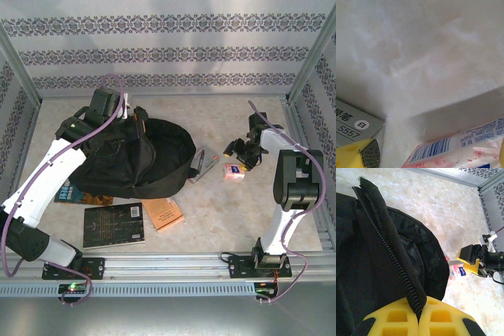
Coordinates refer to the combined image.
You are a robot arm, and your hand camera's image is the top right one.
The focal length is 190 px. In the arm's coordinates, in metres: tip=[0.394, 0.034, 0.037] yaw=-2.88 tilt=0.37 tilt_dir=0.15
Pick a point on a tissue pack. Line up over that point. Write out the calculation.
Tissue pack: at (463, 159)
Spot straight below the gripper: (456, 117)
Offset right in the picture ≈ 0.010 m
Offset up in the picture ≈ -0.008 m
Picture right, in the arm's axes = (cos(yaw), sin(yaw)) = (cos(-2.88), sin(-2.88)) = (-0.966, -0.259)
Picture up, in the arm's axes = (-sin(yaw), cos(yaw)) = (0.259, -0.966)
Move = offset right × picture right + offset up × picture up = 0.010 × (-0.966, -0.259) + (-0.008) × (0.259, -0.966) = (-0.012, 0.005) m
Goal = tip + move = (0.394, 0.034) + (-0.012, 0.005) = (0.382, 0.039) m
Length of the move = √((-0.012)² + 0.005²) = 0.013 m
Already lined up (within 0.02 m)? 0.013 < 0.02, so yes
